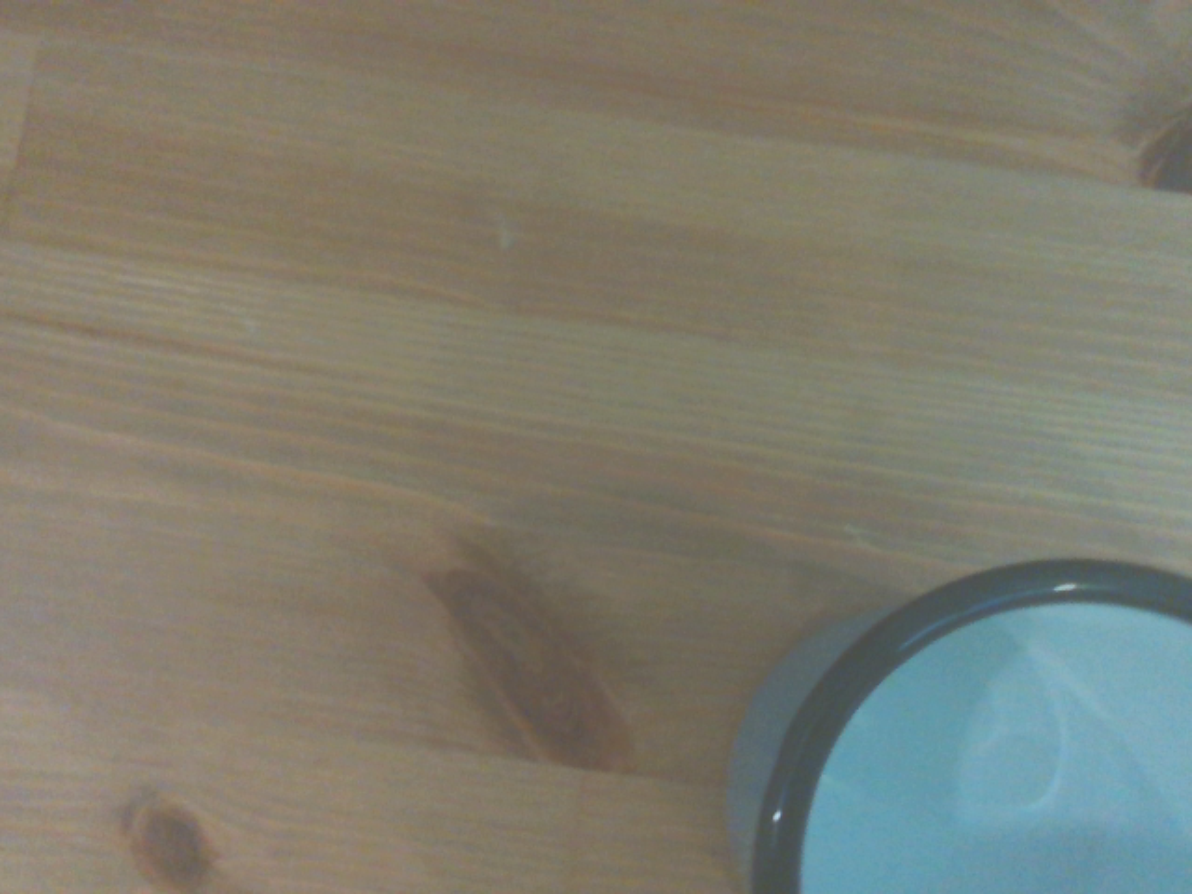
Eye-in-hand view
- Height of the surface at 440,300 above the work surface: 0.0 cm
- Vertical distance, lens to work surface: 23.3 cm
